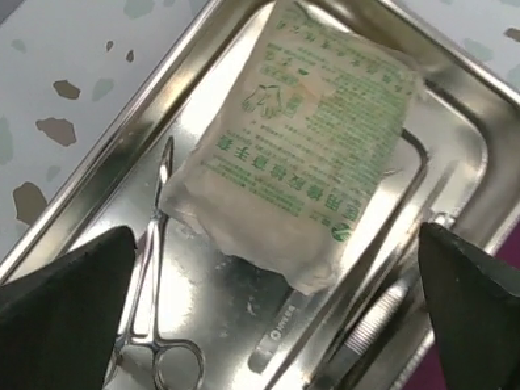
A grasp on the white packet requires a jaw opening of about 7.7 cm.
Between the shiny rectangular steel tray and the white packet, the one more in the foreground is the white packet.
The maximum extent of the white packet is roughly 11.4 cm.
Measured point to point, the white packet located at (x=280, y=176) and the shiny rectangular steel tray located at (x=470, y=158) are 10.2 cm apart.
